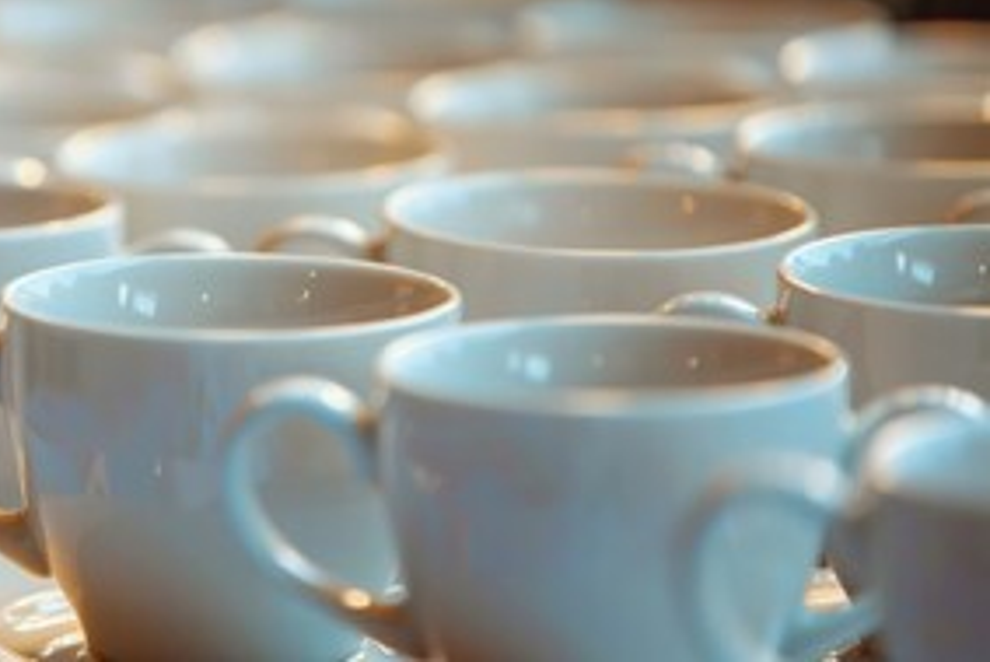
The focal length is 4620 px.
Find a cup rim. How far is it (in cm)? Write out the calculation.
Pixel: (232, 334)
Edge pixels: (1, 302), (463, 302)
Apparent span = 463 - 1 = 462 px
Real span ≈ 8.6 cm
Distance = focal length * real span / apparent span = 4620 * 8.6 / 462 = 86.0 cm
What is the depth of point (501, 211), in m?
1.01
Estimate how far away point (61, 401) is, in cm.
84.7
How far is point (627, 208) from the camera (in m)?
1.01
